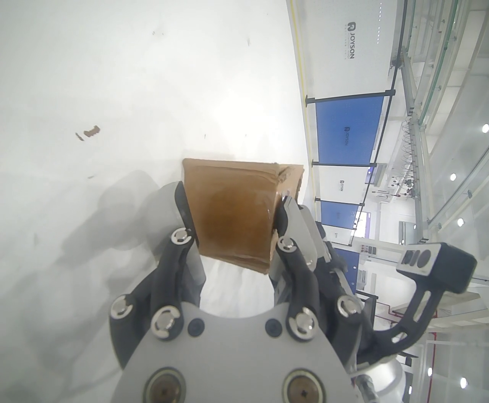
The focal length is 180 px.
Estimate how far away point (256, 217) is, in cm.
11.4
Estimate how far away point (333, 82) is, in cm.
260.8
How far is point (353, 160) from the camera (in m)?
3.577
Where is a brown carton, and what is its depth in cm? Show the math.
Position in the image: (233, 199)
Edges: (237, 265), (243, 162)
Apparent size = √((243 - 237)² + (265 - 162)²) = 103 px
True size ≈ 7.1 cm
Distance from the camera = focal length × true size / apparent size = 180 × 7.1 / 103 = 12.4 cm
